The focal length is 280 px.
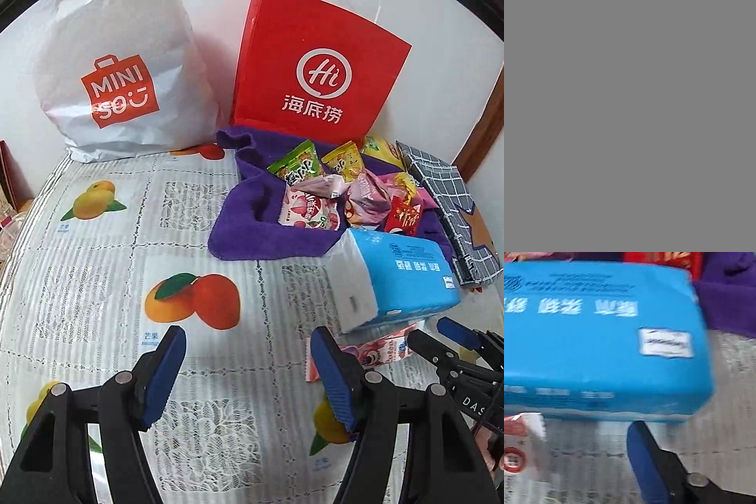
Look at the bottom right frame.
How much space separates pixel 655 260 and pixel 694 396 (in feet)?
0.452

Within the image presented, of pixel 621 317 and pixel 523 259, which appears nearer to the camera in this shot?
pixel 621 317

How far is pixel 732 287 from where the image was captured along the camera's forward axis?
19.2cm

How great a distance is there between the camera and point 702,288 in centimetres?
18.9

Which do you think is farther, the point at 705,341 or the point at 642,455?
the point at 705,341

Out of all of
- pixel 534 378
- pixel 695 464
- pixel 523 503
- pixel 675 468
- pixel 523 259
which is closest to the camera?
pixel 675 468

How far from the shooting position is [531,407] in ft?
0.459

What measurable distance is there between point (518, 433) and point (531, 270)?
90 mm

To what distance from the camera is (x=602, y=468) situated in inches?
6.11

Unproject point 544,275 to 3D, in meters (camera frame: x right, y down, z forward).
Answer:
(-0.046, -0.057, 0.140)

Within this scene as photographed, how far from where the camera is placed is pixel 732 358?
0.679ft

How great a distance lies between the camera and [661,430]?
0.171 meters

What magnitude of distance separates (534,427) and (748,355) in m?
0.172

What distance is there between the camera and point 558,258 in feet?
0.603

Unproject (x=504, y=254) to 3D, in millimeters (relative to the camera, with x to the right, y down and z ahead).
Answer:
(-103, -107, 200)

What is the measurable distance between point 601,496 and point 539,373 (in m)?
0.080

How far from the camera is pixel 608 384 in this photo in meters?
0.121

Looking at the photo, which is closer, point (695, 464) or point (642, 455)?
point (642, 455)

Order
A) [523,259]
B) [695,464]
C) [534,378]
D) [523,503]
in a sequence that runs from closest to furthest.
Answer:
[534,378] < [523,503] < [695,464] < [523,259]

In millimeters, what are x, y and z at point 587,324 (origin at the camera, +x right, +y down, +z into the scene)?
(-20, -26, 129)

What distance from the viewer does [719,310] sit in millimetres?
203

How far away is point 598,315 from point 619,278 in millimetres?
30
